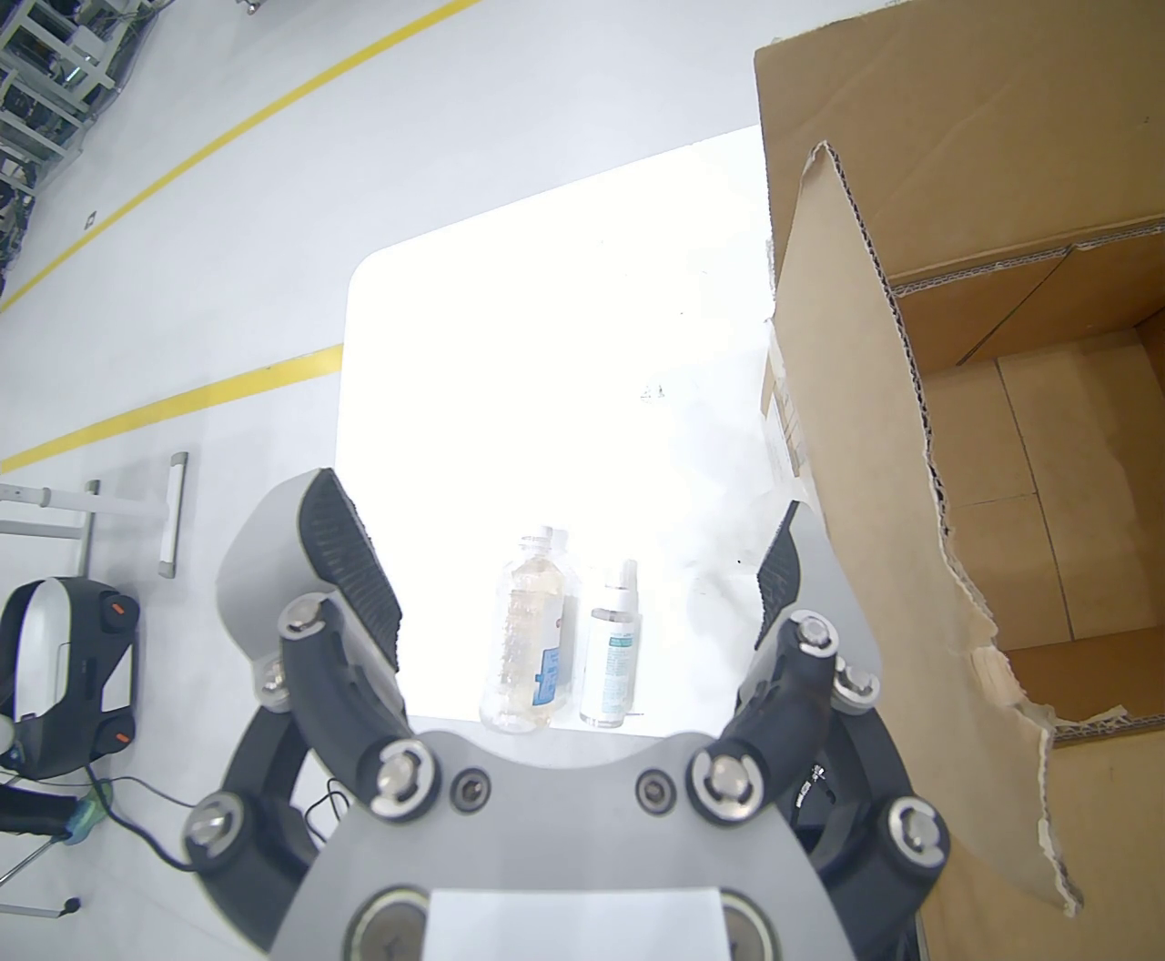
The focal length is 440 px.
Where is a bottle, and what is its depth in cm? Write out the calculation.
Position in the image: (520, 692)
Endpoints: (512, 732), (548, 527)
Size in pixels = √((548 - 512)² + (732 - 527)²) = 208 px
Actual size ≈ 17.9 cm
Distance from the camera = focal length × actual size / size in pixels = 440 × 17.9 / 208 = 37.9 cm
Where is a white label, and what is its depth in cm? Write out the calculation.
Position in the image: (612, 642)
Endpoints: (602, 721), (615, 623)
Size in pixels = √((615 - 602)² + (721 - 623)²) = 99 px
Actual size ≈ 8.1 cm
Distance from the camera = focal length × actual size / size in pixels = 440 × 8.1 / 99 = 36.0 cm
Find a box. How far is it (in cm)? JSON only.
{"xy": [965, 385], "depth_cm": 33.4}
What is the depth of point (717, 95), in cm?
105.1
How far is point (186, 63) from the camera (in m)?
2.10
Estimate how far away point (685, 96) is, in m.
1.08
